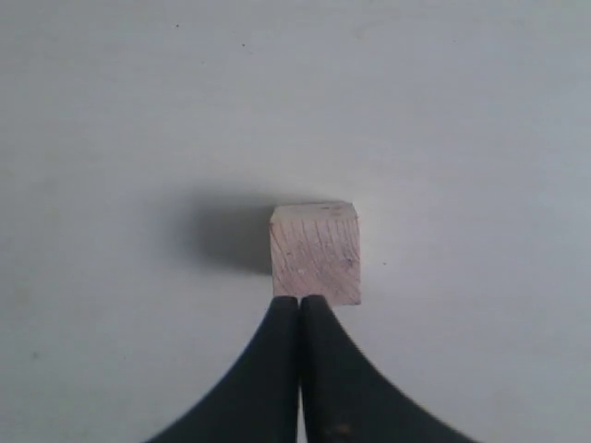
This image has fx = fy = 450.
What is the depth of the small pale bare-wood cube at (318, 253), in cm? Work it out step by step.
Real size: about 3.8 cm
Endpoints: (271, 256), (359, 252)
Size in the image = sqrt((359 - 271)^2 + (256 - 252)^2) = 88 px
Depth = focal length * real size / size in the image = 450 * 3.8 / 88 = 19.4 cm
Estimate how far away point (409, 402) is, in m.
0.072
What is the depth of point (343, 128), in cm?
22.7
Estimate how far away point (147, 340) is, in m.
0.252
